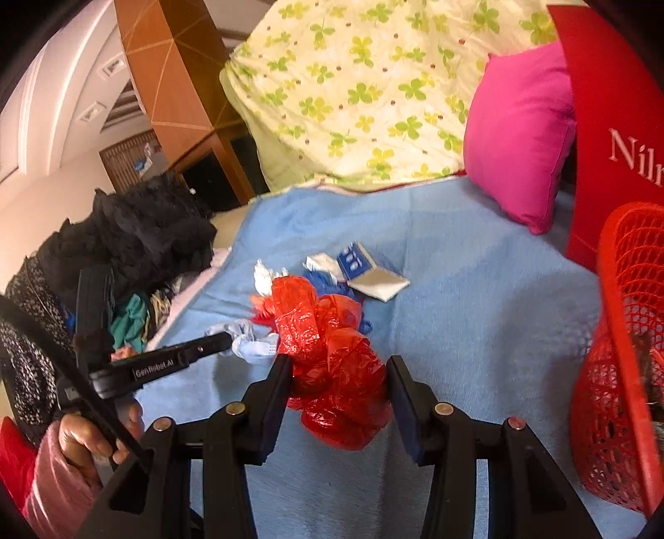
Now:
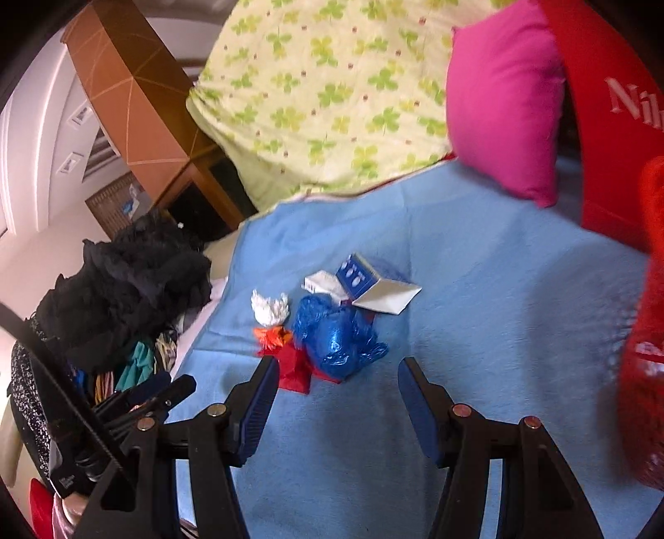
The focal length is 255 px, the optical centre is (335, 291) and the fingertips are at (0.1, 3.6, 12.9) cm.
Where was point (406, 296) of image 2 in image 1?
[395, 287]
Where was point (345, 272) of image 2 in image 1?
[345, 257]
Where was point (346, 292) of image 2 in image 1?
[344, 274]
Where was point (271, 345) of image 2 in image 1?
[266, 313]
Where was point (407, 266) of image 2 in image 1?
[401, 261]
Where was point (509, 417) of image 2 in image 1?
[468, 401]
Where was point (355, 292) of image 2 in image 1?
[351, 275]
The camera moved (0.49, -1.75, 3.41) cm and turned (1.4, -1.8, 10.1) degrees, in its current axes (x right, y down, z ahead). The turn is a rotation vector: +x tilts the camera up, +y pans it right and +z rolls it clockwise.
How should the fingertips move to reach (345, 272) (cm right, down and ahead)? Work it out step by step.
Same point in image 1: (345, 257)
Lens distortion: small
Without the rotation = (345, 257) rotated by (-1.4, 1.8, -10.1) degrees = (347, 261)
Parallax in y = 261 - 272 = -11 px
Pixels from centre = 261 - 291 = -30 px
Depth = (focal length · move down - pixels from centre · move ahead) / parallax = (255 · (-1.75) - (-30) · 3.41) / (-11) = (-446.25 - (-102.3)) / (-11) = -343.95 / (-11) = 31.3 cm
Right of the camera = (x - centre x) · depth / focal length = (345 - 335) · 31.3 / 255 = 1.2 cm
Down from the camera = (y - centre y) · depth / focal length = (272 - 291) · 31.3 / 255 = -2.3 cm
Offset = (right, down, depth) - fingertips = (1.2, -2.3, 31.3) - (0.1, 3.6, 12.9) = (1.1, -5.9, 18.4) cm
Between the fingers? no
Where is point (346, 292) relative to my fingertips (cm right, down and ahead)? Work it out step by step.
Same point in image 1: (344, 274)
Lens distortion: small
Without the rotation = (344, 274) rotated by (-1.4, 1.8, -10.1) degrees = (349, 278)
Parallax in y = 278 - 292 = -14 px
Pixels from centre = 278 - 291 = -13 px
Depth = (focal length · move down - pixels from centre · move ahead) / parallax = (255 · (-1.75) - (-13) · 3.41) / (-14) = (-446.25 - (-44.33)) / (-14) = -401.92 / (-14) = 28.7 cm
Right of the camera = (x - centre x) · depth / focal length = (346 - 335) · 28.7 / 255 = 1.2 cm
Down from the camera = (y - centre y) · depth / focal length = (292 - 291) · 28.7 / 255 = 0.1 cm
Offset = (right, down, depth) - fingertips = (1.2, 0.1, 28.7) - (0.1, 3.6, 12.9) = (1.1, -3.5, 15.8) cm
Between the fingers? no
